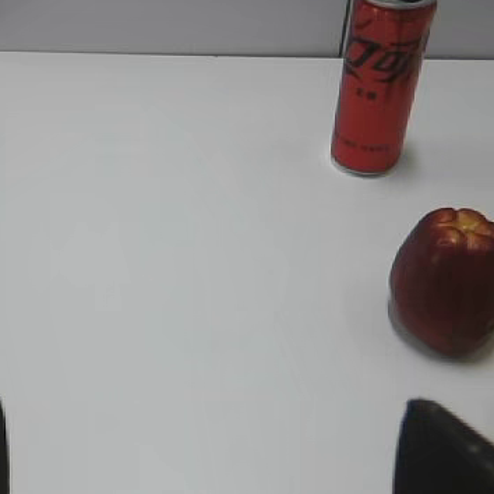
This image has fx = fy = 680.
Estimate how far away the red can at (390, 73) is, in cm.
48.7
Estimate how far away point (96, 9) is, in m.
0.676
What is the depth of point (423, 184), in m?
0.552
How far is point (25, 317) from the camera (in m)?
0.465
